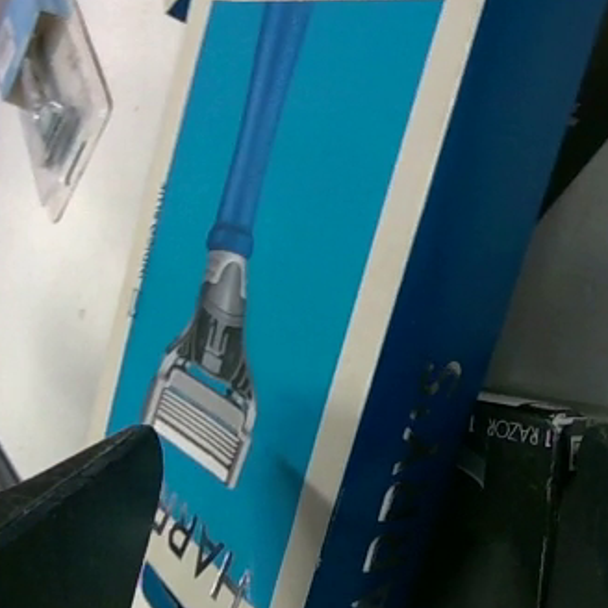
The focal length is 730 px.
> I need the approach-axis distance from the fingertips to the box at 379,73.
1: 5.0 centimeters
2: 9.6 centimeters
1
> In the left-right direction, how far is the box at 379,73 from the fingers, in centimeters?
right: 0.5 centimeters
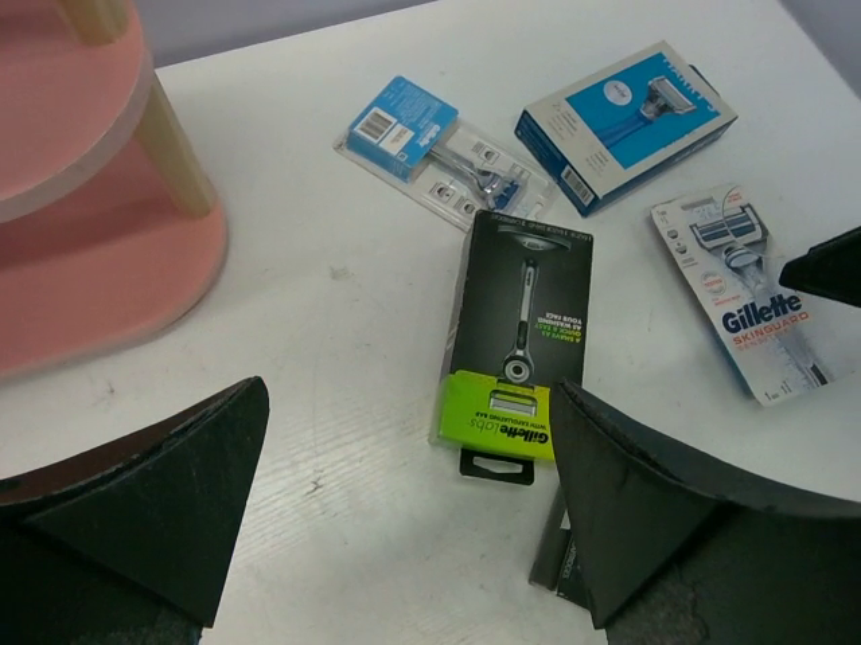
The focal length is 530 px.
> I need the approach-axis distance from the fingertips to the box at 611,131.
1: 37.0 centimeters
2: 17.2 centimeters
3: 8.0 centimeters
1
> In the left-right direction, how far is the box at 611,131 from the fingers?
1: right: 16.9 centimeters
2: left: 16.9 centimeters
1
